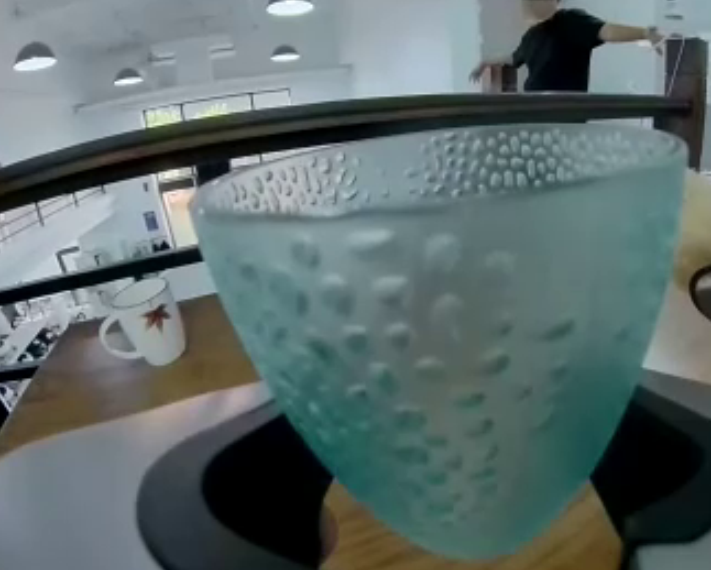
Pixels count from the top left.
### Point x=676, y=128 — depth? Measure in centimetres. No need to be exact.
81 cm.

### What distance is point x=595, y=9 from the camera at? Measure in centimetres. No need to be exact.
222 cm.

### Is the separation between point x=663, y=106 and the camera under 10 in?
Nope.

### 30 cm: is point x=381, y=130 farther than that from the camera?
Yep.

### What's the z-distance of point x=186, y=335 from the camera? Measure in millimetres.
489 mm.

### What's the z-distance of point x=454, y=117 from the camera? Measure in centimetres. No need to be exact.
59 cm.

